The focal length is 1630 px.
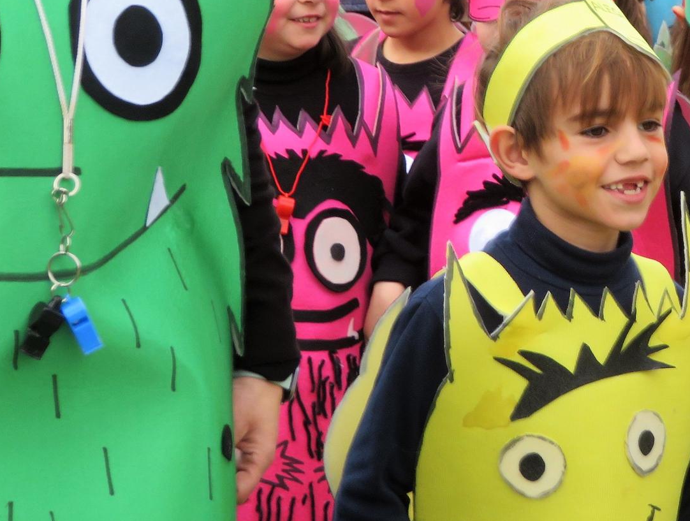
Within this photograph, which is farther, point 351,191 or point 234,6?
point 351,191

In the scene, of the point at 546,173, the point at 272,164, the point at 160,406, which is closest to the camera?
the point at 160,406

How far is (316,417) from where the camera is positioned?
3.43m

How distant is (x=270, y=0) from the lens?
2191mm

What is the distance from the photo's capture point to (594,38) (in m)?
2.42

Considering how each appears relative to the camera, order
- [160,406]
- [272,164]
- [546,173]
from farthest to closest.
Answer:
[272,164] → [546,173] → [160,406]

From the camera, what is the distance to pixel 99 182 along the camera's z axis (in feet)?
6.65

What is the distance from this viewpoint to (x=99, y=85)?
6.65 feet

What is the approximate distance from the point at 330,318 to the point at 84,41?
1476mm

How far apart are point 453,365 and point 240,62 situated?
1.75ft

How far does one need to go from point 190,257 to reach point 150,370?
176mm

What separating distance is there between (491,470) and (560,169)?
45 centimetres

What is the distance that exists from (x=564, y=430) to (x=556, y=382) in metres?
0.07

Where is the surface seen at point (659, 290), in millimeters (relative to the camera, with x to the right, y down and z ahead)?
(476, 46, 2447)

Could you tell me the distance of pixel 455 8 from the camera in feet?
13.7

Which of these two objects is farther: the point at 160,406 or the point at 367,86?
the point at 367,86

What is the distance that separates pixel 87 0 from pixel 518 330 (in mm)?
770

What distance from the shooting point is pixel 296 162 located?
3.40 meters

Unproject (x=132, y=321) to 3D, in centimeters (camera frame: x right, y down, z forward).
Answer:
(-26, 7, 204)

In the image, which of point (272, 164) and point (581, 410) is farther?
point (272, 164)

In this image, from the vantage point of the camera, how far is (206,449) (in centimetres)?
209

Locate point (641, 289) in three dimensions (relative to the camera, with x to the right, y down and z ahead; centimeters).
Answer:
(44, 4, 242)

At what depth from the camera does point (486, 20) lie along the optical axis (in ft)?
11.6
